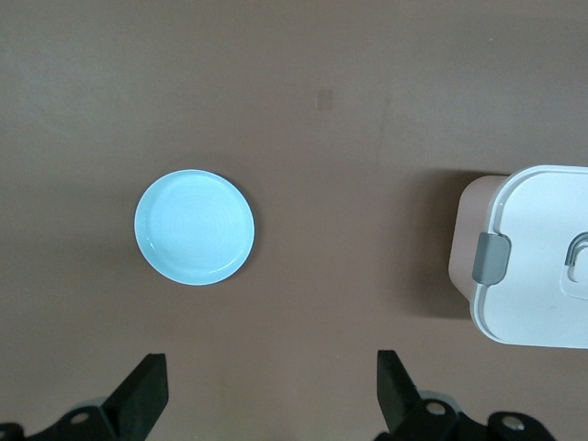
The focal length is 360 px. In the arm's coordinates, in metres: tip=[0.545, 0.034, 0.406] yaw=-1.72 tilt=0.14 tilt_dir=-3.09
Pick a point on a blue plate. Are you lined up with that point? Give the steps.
Blue plate: at (195, 229)
Where the gripper would land: (282, 204)
Offset right in the picture: about -0.140 m
Offset up in the picture: about -0.034 m
Picture right, in the arm's axes = (cos(yaw), sin(yaw)) = (cos(-1.72), sin(-1.72)) = (-0.149, -0.989)
Picture up, in the arm's axes = (-sin(yaw), cos(yaw)) = (0.989, -0.149)
Move = offset right * picture right + offset up * picture up = -0.140 * (-0.149, -0.989) + (-0.034) * (0.989, -0.149) = (-0.013, 0.144) m
Goal = tip + move = (0.545, 0.034) + (-0.013, 0.144) = (0.532, 0.178) m
Length of the move = sqrt((-0.013)^2 + 0.144^2) = 0.145 m
Lined up (within 0.02 m)? 0.145 >= 0.02, so no
